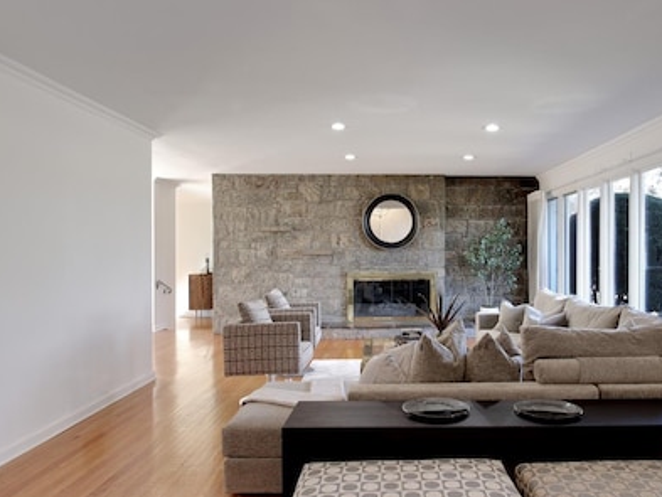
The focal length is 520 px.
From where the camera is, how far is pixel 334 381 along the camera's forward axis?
3761mm

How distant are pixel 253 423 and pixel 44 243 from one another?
2186 mm

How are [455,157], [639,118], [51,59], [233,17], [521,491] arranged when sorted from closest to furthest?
[521,491] < [233,17] < [51,59] < [639,118] < [455,157]

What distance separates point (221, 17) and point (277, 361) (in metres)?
3.00

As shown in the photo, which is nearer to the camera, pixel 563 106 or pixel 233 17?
pixel 233 17

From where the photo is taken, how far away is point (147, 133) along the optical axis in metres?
5.42

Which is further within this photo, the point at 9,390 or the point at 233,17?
the point at 9,390

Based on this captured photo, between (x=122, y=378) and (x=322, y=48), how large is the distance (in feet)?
11.6

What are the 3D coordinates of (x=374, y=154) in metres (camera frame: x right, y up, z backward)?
(0.57, 1.17, -6.48)

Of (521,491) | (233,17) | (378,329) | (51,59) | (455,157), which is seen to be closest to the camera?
(521,491)

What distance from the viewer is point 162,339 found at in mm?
8370

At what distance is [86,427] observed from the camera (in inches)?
165

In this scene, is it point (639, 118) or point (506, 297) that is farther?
point (506, 297)

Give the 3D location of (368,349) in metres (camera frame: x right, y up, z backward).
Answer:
(0.45, -1.16, -5.90)

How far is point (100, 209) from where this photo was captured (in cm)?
470

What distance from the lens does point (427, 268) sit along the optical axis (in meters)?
8.19

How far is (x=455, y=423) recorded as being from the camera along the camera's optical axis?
217 centimetres

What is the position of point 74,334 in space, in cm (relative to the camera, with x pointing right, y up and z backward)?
(-196, -68, -432)

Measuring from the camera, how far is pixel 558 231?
735 centimetres

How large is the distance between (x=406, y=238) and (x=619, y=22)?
18.6 feet

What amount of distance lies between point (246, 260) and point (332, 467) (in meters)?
6.48

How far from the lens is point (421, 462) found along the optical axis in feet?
6.80

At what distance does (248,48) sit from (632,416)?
2.88m
